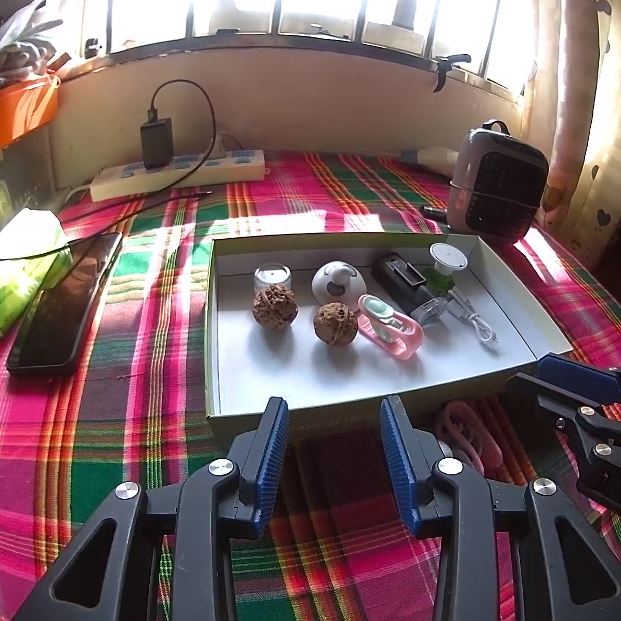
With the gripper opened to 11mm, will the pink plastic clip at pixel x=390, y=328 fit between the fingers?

No

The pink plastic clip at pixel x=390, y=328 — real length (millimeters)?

48mm

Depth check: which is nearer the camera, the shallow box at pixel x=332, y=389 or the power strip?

The shallow box

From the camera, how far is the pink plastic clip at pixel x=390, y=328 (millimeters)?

199mm

